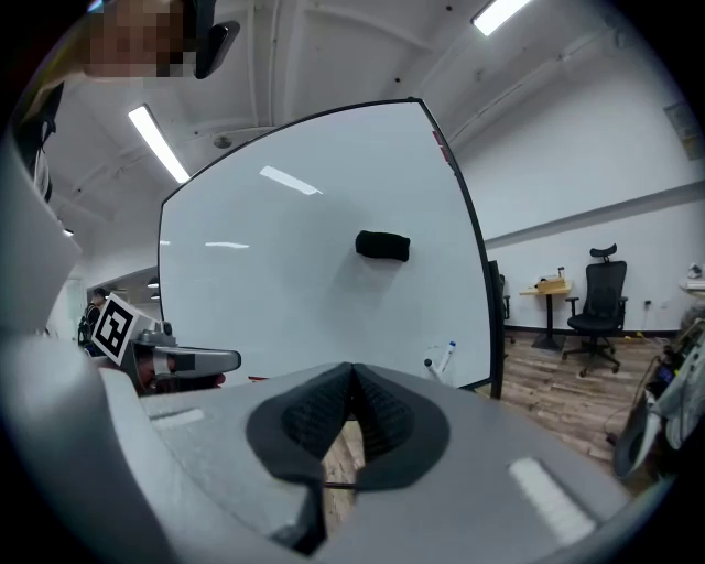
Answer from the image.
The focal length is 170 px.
### Camera distance of the black eraser?
34.6 centimeters

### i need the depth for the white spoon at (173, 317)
No white spoon in view

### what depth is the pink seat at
Not found

### Measure the straight-line distance from the marker at (448, 354) to the spot at pixel (400, 214).
36.8 centimeters

### What's the z-distance of the spot at pixel (476, 277) from the camera?
35.9 centimeters

